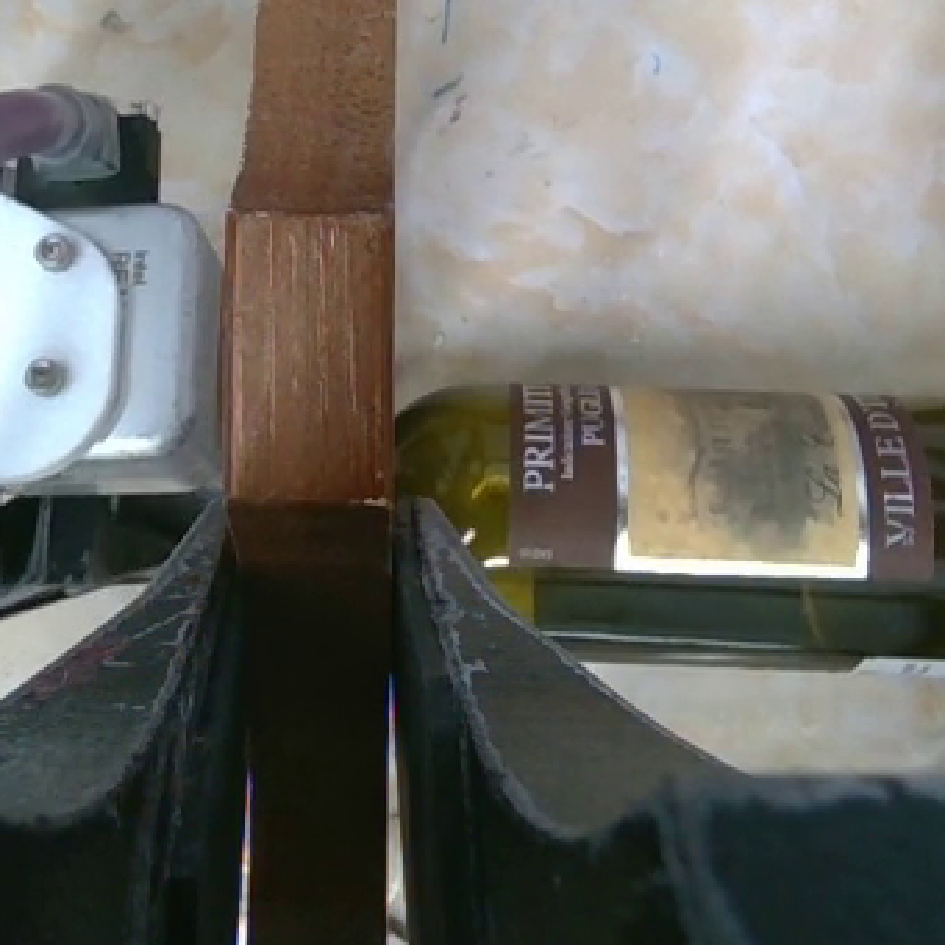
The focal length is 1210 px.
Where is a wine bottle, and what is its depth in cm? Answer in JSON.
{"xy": [757, 529], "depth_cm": 28.9}
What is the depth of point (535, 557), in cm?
29.6
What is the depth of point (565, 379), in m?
0.37
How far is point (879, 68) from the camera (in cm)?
37.3
